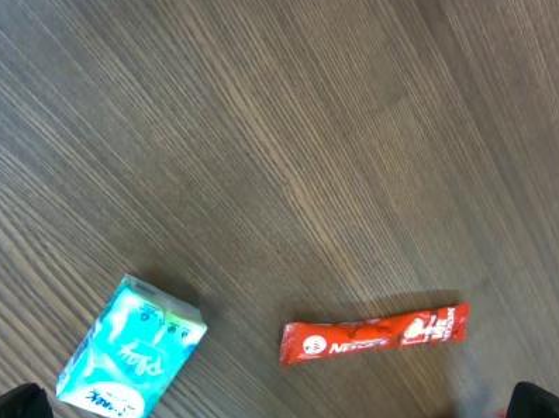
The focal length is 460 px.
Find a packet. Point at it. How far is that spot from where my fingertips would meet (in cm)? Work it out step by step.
Where the fingertips would meet: at (275, 409), depth ≈ 9.5 cm
Packet: at (148, 328), depth ≈ 24.4 cm
Ahead = object depth − fingertip depth = 24.4 − 9.5 = 14.9 cm
Right of the fingertips ≈ -6.9 cm
Down from the fingertips ≈ 1.0 cm
Straight-line distance = √(ahead² + right² + down²) = √(14.9² + (-6.9)² + 1.0²) = 16.5 cm
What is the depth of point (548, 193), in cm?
35.1
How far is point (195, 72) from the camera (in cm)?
23.8
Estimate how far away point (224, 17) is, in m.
0.23
